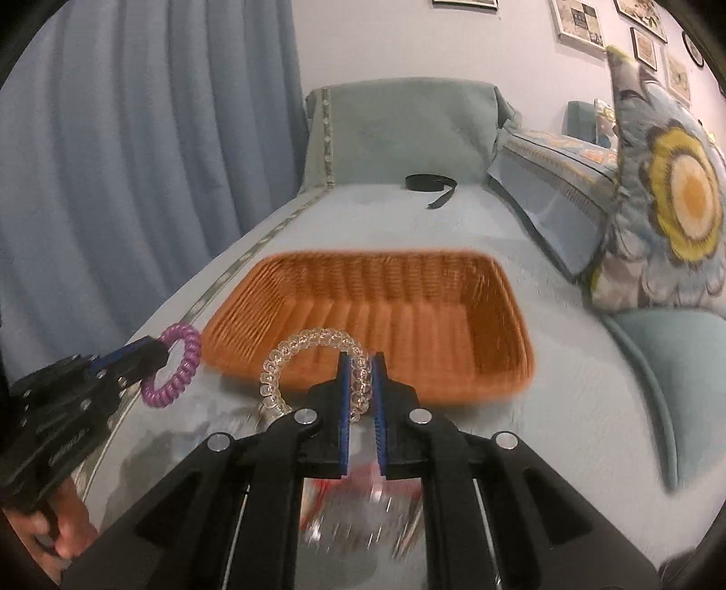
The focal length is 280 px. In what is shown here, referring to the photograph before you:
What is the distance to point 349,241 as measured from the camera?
52.8 centimetres

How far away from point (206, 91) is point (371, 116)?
0.63 m

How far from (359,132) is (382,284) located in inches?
34.65

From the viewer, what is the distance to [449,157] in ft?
3.02

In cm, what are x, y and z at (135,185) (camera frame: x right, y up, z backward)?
(-50.1, 24.4, -43.3)

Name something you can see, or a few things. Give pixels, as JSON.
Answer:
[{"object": "purple bracelet", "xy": [175, 366]}, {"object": "clear coil bracelet", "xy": [291, 352]}]

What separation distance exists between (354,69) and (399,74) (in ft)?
0.65

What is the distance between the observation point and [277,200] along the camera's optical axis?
38.00 inches

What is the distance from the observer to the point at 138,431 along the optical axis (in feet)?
0.67

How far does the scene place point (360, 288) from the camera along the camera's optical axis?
34.0cm

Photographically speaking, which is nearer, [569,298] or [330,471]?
[330,471]

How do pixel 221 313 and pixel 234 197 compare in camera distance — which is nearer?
pixel 221 313

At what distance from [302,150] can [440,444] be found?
1.27 metres

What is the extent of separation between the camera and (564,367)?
0.773 ft

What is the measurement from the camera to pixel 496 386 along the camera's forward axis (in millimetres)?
163

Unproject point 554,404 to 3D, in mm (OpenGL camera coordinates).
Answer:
(181, -102, -202)

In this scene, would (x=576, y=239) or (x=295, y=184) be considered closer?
(x=576, y=239)

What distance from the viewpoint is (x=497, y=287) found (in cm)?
25.3
